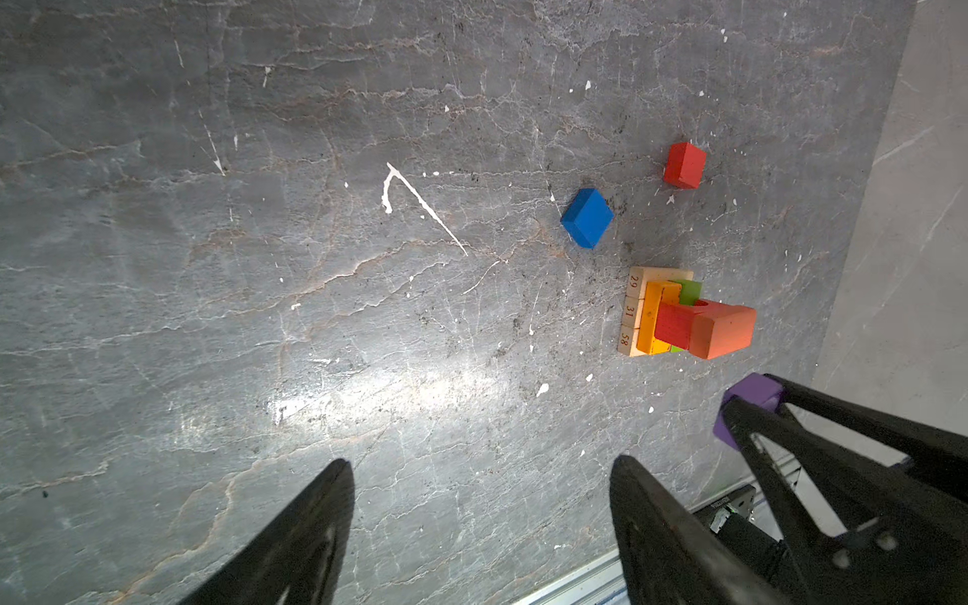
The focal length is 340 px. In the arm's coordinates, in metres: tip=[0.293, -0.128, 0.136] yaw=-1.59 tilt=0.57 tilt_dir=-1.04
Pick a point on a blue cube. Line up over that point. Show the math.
Blue cube: at (586, 219)
Spot straight below the gripper: (379, 341)
Gap right in the image ≈ 0.146 m
Gap up in the image ≈ 0.068 m
Image right, in the arm's axes = (cos(yaw), sin(yaw)) = (cos(-1.59), sin(-1.59)) = (-0.019, -1.000)
Image up, in the arm's axes = (-sin(yaw), cos(yaw)) = (1.000, -0.019)
Move = gap right × image right + gap up × image up = 0.146 × (-0.019, -1.000) + 0.068 × (1.000, -0.019) = (0.065, -0.147) m
Target = tip + move = (0.293, -0.128) + (0.065, -0.147) = (0.358, -0.275) m
Distance to move = √(0.065² + (-0.147)²) = 0.161 m
Already lined up (within 0.02 m)? 0.161 ≥ 0.02, so no
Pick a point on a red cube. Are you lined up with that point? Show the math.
Red cube: at (687, 158)
Spot straight below the gripper: (379, 341)
Gap right in the image ≈ 0.256 m
Gap up in the image ≈ 0.115 m
Image right, in the arm's axes = (cos(yaw), sin(yaw)) = (cos(-1.59), sin(-1.59)) = (-0.019, -1.000)
Image up, in the arm's axes = (-sin(yaw), cos(yaw)) = (1.000, -0.019)
Move = gap right × image right + gap up × image up = 0.256 × (-0.019, -1.000) + 0.115 × (1.000, -0.019) = (0.110, -0.258) m
Target = tip + move = (0.293, -0.128) + (0.110, -0.258) = (0.403, -0.386) m
Distance to move = √(0.110² + (-0.258)²) = 0.280 m
Lined up (within 0.02 m)? 0.280 ≥ 0.02, so no
